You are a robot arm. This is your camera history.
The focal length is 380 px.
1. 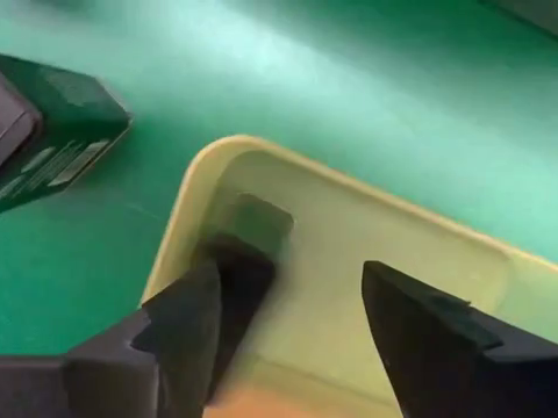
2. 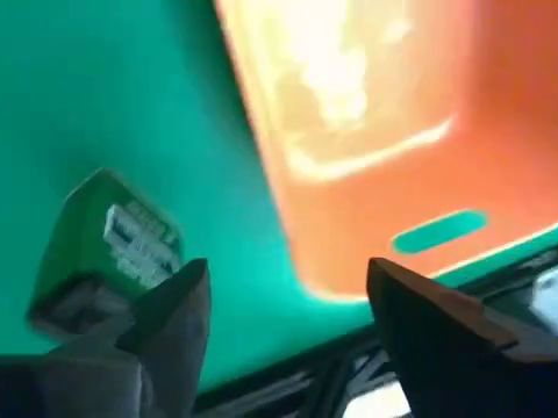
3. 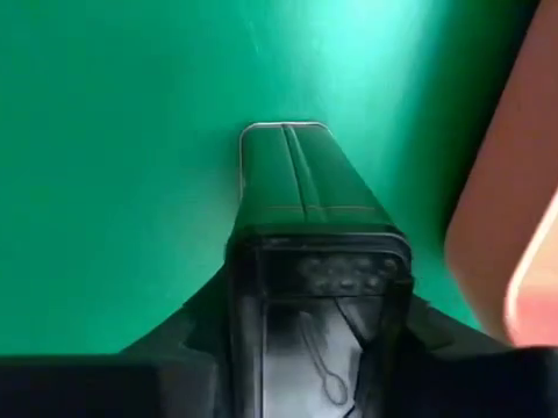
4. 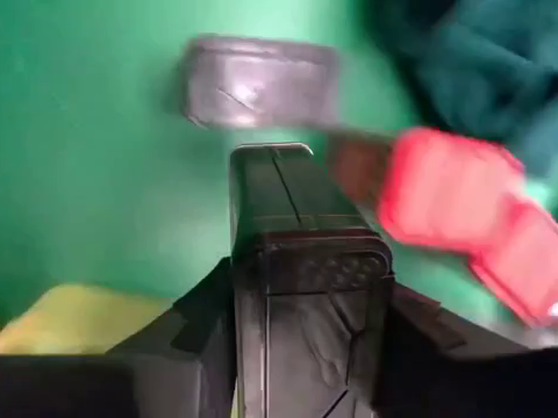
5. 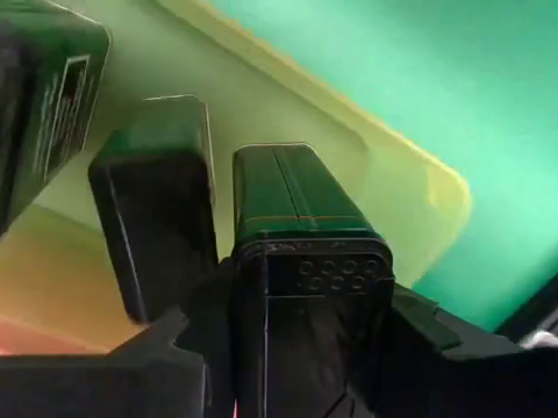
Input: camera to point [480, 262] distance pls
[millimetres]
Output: 255 mm
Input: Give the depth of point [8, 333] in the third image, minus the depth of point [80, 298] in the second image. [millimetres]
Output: 41 mm
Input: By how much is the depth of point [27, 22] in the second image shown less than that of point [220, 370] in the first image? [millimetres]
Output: 74 mm
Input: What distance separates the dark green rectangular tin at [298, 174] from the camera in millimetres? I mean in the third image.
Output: 89 mm
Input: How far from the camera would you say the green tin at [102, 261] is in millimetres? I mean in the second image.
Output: 133 mm
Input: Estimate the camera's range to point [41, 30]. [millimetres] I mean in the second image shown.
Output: 146 mm
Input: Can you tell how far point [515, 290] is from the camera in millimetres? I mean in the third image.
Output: 112 mm
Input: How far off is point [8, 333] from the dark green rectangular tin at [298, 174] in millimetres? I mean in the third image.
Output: 161 mm
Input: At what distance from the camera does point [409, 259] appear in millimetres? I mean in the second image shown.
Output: 170 mm
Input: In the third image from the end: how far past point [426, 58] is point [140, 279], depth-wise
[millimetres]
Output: 28 mm
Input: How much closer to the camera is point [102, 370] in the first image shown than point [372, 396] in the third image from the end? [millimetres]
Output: 29 mm
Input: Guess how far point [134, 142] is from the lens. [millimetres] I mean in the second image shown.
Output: 180 mm
